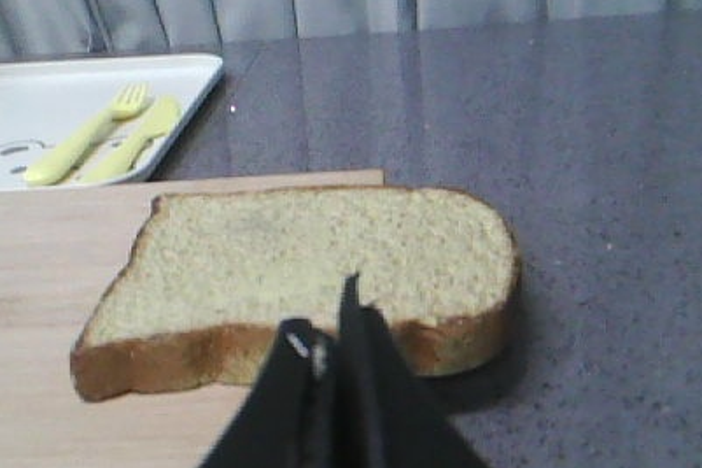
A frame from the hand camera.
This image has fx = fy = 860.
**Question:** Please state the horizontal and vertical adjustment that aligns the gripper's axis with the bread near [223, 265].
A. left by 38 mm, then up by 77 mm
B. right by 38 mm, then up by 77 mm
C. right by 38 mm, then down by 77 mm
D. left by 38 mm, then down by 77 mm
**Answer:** D

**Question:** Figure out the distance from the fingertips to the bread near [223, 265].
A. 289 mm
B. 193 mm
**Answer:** B

